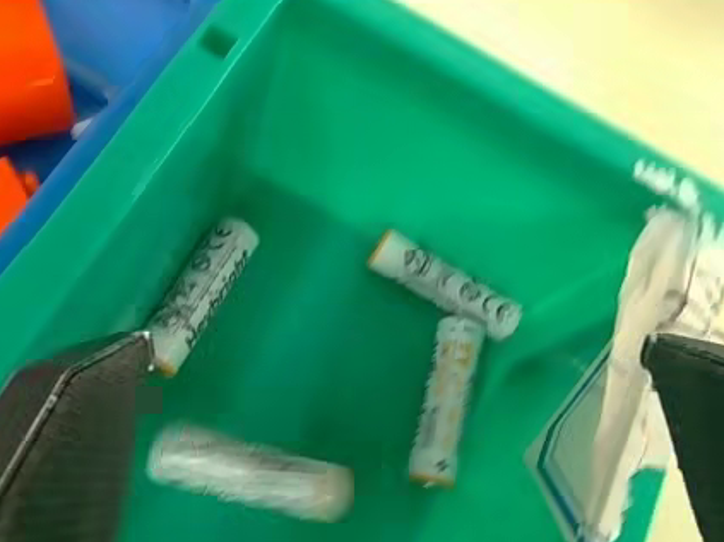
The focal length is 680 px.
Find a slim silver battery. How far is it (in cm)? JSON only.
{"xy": [194, 459], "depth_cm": 18.0}
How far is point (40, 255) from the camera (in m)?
0.116
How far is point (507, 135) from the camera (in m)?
0.157
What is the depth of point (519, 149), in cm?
15.8
